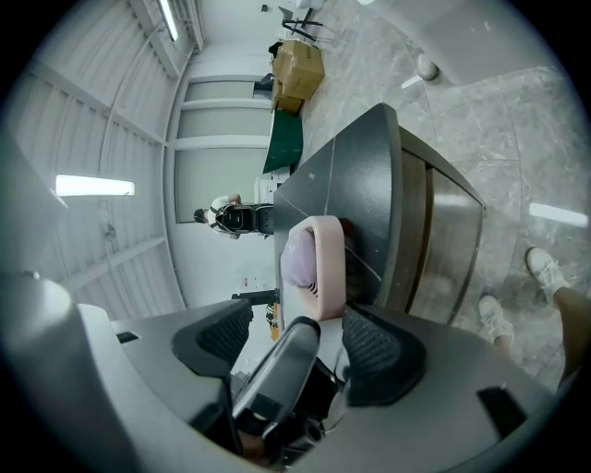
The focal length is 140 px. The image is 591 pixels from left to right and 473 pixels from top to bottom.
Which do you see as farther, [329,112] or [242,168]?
[242,168]

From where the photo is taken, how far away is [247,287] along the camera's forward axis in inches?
104.38

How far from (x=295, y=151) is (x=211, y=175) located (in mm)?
1767

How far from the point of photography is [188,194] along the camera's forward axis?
96.15 inches

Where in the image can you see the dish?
[330,269]

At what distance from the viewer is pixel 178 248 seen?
2500 mm

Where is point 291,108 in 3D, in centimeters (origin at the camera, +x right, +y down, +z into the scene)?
(-7.5, -230.8, 203.3)

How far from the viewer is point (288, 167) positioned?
2.731 meters

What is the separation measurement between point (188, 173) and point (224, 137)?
1.059 metres

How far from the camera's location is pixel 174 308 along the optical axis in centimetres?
237.2

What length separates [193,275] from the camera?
2.666m

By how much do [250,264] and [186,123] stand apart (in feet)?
11.491

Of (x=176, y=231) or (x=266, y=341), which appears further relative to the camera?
(x=266, y=341)

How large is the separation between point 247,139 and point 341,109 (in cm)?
208.1

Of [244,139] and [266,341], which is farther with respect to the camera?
[266,341]

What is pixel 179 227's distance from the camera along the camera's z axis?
2.452 m

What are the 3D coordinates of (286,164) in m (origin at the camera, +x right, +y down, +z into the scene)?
(-0.164, -1.316, 2.458)

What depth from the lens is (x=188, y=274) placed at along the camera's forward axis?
103.58 inches
